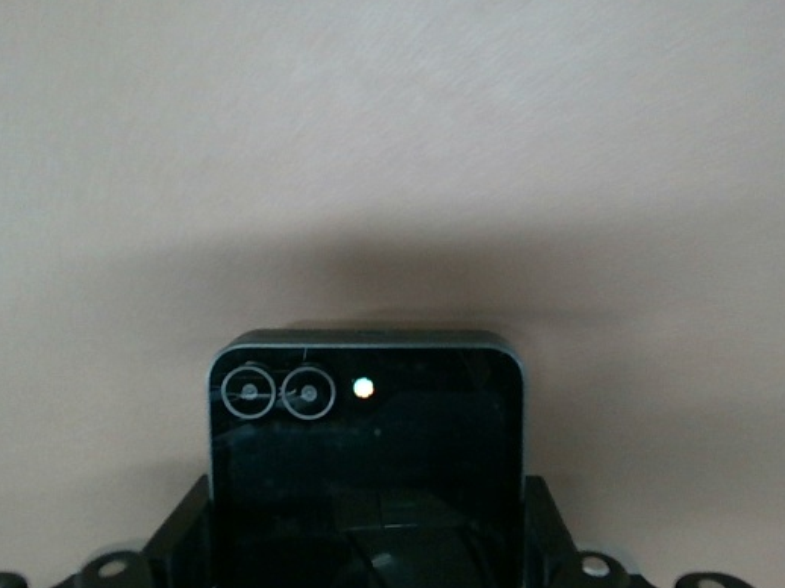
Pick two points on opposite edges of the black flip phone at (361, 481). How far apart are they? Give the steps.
Actual size ≈ 6.8 cm
Edges: (211, 481), (522, 481)
Size in pixels = 522 - 211 = 311 px
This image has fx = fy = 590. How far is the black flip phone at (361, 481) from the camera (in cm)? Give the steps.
Distance = focal length * actual size / size in pixels = 590 * 6.8 / 311 = 12.9 cm
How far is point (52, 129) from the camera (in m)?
0.153
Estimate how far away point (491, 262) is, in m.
0.155
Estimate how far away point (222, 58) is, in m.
0.148
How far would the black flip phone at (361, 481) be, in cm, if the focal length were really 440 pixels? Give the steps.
Distance = focal length * actual size / size in pixels = 440 * 6.8 / 311 = 9.6 cm
